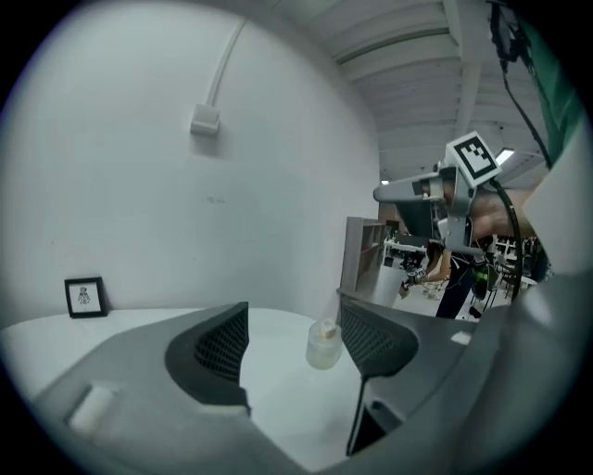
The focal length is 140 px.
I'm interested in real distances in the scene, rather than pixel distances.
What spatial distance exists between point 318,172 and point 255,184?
423mm

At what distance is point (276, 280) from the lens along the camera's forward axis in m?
0.66

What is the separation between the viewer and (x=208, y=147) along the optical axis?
38.1cm

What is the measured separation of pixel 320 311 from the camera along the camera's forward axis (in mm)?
992

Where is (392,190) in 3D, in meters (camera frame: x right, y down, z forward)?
(0.145, -0.069, 0.181)

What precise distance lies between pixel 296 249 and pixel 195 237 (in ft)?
1.56

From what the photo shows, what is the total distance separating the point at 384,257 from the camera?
3.47 metres

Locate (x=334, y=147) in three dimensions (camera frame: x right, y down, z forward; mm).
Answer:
(264, -616, 863)

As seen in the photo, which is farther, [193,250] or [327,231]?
[327,231]

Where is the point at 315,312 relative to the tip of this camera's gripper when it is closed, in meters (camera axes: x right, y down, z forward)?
(0.135, 0.507, 0.841)

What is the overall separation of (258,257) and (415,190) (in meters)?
0.56

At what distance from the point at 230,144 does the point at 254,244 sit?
1.303 ft

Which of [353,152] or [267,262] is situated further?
[353,152]

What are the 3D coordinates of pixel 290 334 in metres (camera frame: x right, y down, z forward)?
(-0.015, 0.268, 0.336)

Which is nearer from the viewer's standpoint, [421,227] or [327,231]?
[421,227]

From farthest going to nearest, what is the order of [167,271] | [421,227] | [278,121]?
1. [278,121]
2. [167,271]
3. [421,227]

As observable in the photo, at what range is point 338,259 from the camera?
107.6 centimetres

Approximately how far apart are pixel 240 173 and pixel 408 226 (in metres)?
0.53

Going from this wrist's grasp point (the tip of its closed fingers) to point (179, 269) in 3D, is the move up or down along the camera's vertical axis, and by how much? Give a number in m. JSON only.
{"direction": "down", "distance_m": 0.055}

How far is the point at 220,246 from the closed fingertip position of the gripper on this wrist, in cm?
45.2

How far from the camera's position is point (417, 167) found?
2.97m

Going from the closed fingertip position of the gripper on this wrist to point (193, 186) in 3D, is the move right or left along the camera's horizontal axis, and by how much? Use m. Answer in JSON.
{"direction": "left", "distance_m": 0.336}

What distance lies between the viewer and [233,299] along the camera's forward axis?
0.52 m

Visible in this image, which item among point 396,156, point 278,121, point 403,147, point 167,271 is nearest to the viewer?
point 167,271

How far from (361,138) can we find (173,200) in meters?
1.63

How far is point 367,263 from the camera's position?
4.875 ft

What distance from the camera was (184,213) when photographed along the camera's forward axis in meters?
0.37
